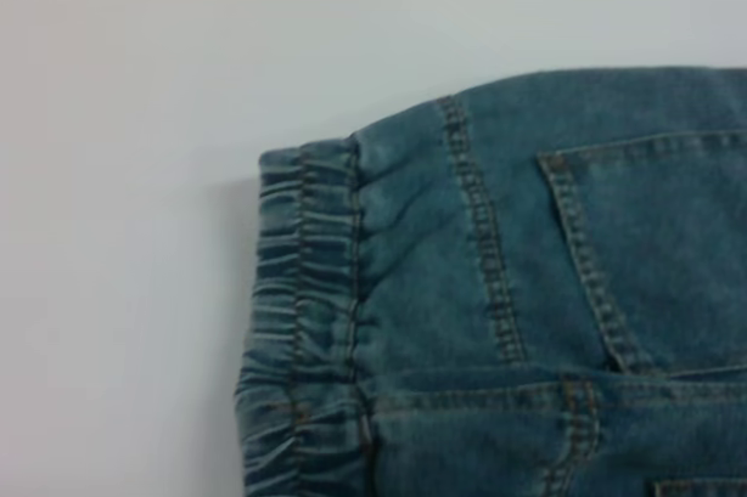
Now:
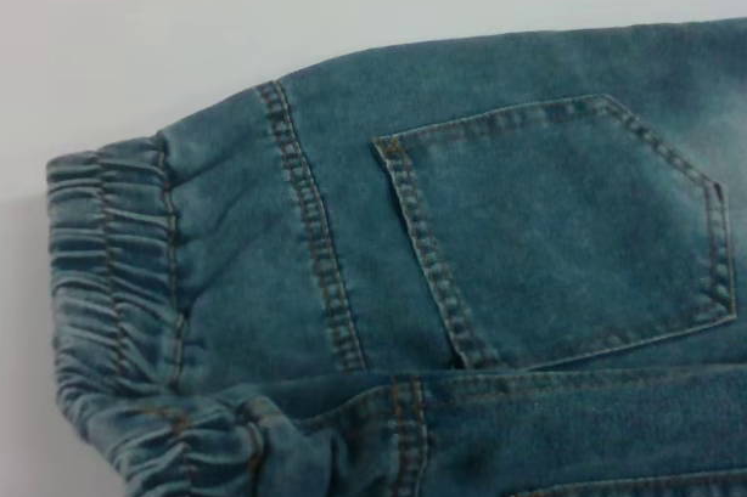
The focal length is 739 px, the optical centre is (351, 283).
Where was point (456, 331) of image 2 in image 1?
[611, 335]
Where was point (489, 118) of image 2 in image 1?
[648, 143]
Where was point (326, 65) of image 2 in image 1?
[498, 84]
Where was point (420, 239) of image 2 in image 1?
[578, 249]
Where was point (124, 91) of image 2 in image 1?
[315, 97]
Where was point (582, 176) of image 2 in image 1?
[735, 204]
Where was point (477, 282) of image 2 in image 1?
[631, 292]
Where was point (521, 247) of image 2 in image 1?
[674, 264]
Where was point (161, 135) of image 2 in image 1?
[354, 138]
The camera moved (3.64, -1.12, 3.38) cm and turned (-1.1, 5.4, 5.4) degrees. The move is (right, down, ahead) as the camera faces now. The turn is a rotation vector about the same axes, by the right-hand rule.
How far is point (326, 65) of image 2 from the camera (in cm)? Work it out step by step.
Same point in image 1: (498, 84)
Lens distortion: small
With the camera's turn undone = (498, 84) rotated by (1.1, -5.4, -5.4) degrees = (408, 62)
Shift in x = 408 − 326 = 82 px
Pixels from centre = 408 − 351 = 57 px
Depth = (focal length × move right − pixels from centre × move ahead) ÷ shift = (739 × 3.64 − 57 × 3.38) ÷ 82 = (2689.96 − 192.66) ÷ 82 = 2497.3 ÷ 82 = 30.5 cm
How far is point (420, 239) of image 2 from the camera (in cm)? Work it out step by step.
Same point in image 1: (578, 249)
Lens distortion: small
With the camera's turn undone = (578, 249) rotated by (1.1, -5.4, -5.4) degrees = (499, 218)
Shift in x = 499 − 420 = 79 px
Pixels from centre = 499 − 351 = 148 px
Depth = (focal length × move right − pixels from centre × move ahead) ÷ shift = (739 × 3.64 − 148 × 3.38) ÷ 79 = (2689.96 − 500.24) ÷ 79 = 2189.72 ÷ 79 = 27.7 cm
